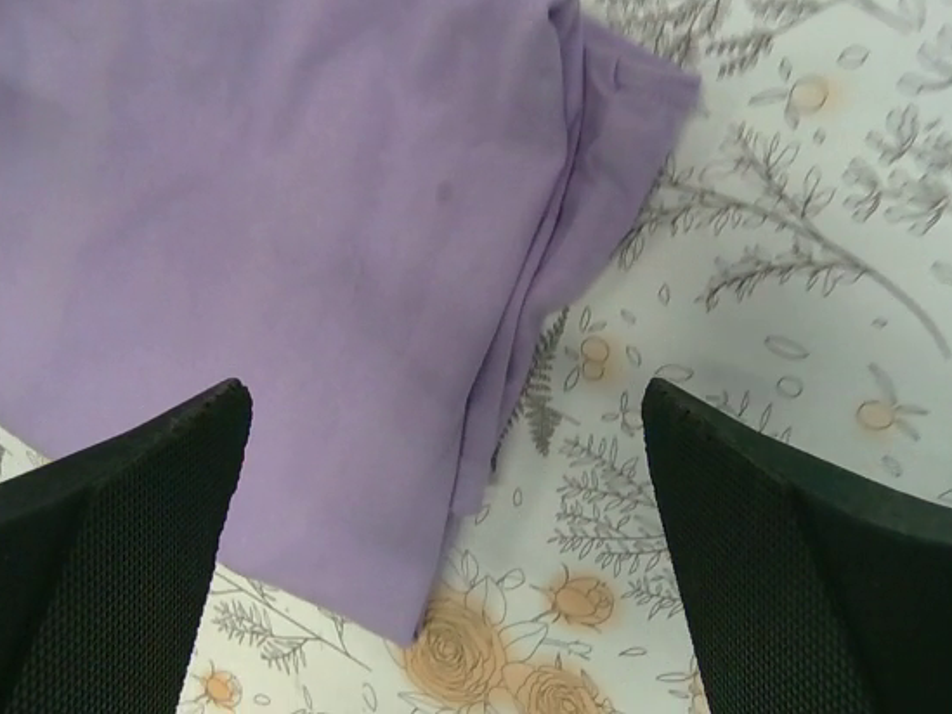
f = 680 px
If the camera wanted to lean toward the lavender cloth seen at (316, 163), which way would it lean, left or right?

Left

Would the floral table cover seen at (805, 276) be on the right or left hand side of a person looking over the camera's shoulder?

Right

